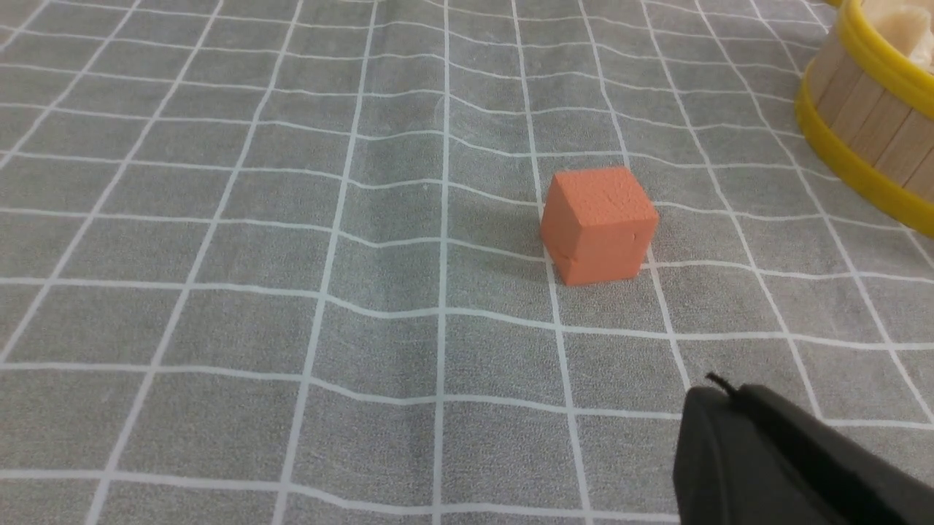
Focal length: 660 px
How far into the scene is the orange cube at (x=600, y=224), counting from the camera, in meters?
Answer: Estimated at 0.266 m.
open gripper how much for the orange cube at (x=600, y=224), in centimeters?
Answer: Close to 5.3 cm.
